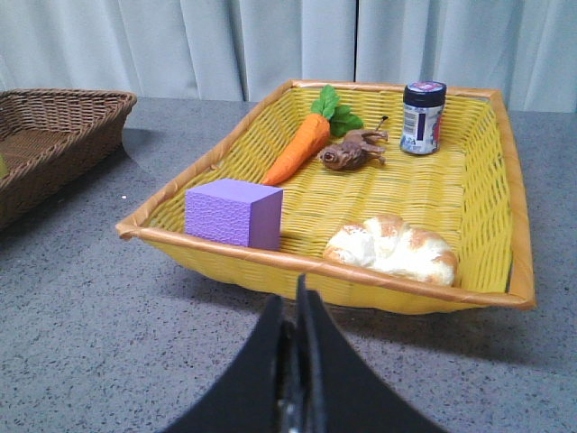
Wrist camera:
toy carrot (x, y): (299, 149)
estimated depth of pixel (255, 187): 378 mm
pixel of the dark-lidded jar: (423, 118)
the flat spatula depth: no flat spatula in view
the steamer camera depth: not in this picture
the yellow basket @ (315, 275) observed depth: 297 mm
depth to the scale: no scale visible
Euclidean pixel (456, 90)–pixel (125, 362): 483 mm
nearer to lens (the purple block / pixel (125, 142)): the purple block
